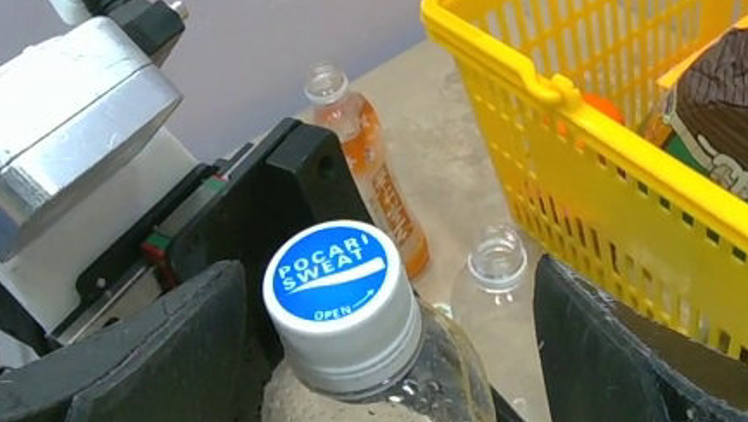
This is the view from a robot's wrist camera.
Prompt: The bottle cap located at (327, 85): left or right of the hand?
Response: Left.

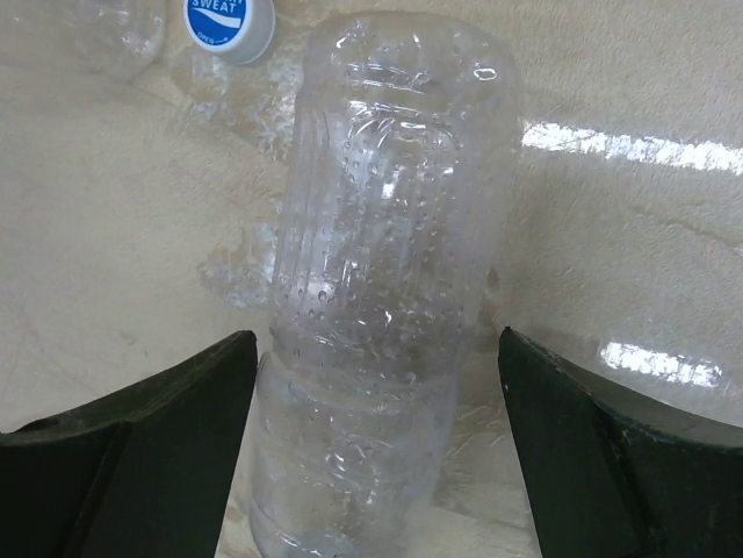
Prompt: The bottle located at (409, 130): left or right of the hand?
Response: Right.

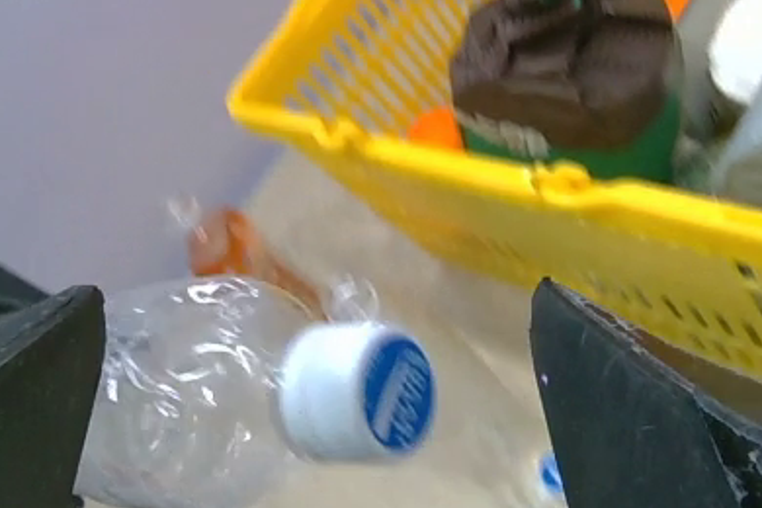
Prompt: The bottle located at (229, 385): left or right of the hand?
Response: Left.

